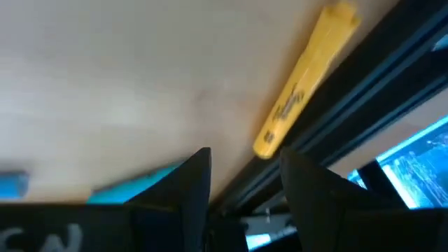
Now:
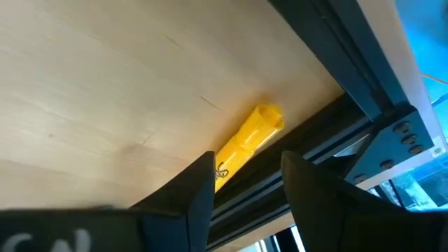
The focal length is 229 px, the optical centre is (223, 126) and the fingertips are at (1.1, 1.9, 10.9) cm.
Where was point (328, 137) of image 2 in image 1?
[418, 27]
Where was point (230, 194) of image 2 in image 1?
[307, 124]
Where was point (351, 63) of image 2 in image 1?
out of view
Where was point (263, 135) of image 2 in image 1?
[338, 38]
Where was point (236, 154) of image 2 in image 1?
[309, 69]
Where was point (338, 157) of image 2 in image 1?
[435, 51]
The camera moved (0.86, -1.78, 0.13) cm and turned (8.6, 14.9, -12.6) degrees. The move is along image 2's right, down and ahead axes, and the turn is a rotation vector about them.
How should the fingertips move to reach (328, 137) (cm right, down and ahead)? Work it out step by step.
In image 1: (418, 27)
Lens distortion: small
Without the rotation = (418, 27) rotated by (-8.6, -14.9, 12.6) degrees = (338, 108)
Shift in y = 108 − 137 = -29 px
Pixels from centre = 108 − 126 = -18 px
Depth = (focal length × move down − pixels from centre × move ahead) ÷ shift = (229 × (-1.78) − (-18) × 0.13) ÷ (-29) = (-407.62 − (-2.34)) ÷ (-29) = -405.28 ÷ (-29) = 14.0 cm
Right of the camera = (x − centre x) × depth ÷ focal length = (328 − 223) × 14.0 ÷ 229 = 6.4 cm
Down from the camera = (y − centre y) × depth ÷ focal length = (137 − 126) × 14.0 ÷ 229 = 0.7 cm
Offset = (right, down, depth) − fingertips = (6.4, 0.7, 14.0) − (1.1, 1.9, 10.9) = (5.3, -1.2, 3.1) cm
Would the fingertips close on that exact spot? no
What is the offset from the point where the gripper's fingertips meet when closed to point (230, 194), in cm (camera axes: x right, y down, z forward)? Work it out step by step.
In image 1: (307, 124)
Lens distortion: small
Without the rotation = (307, 124) rotated by (-8.6, -14.9, 12.6) degrees = (240, 169)
Shift in y = 169 − 194 = -25 px
Pixels from centre = 169 − 126 = 43 px
Depth = (focal length × move down − pixels from centre × move ahead) ÷ shift = (229 × (-1.78) − 43 × 0.13) ÷ (-25) = (-407.62 − 5.59) ÷ (-25) = -413.21 ÷ (-25) = 16.5 cm
Right of the camera = (x − centre x) × depth ÷ focal length = (230 − 223) × 16.5 ÷ 229 = 0.5 cm
Down from the camera = (y − centre y) × depth ÷ focal length = (194 − 126) × 16.5 ÷ 229 = 4.9 cm
Offset = (right, down, depth) − fingertips = (0.5, 4.9, 16.5) − (1.1, 1.9, 10.9) = (-0.6, 3.0, 5.6) cm
Would the fingertips close on that exact spot? no
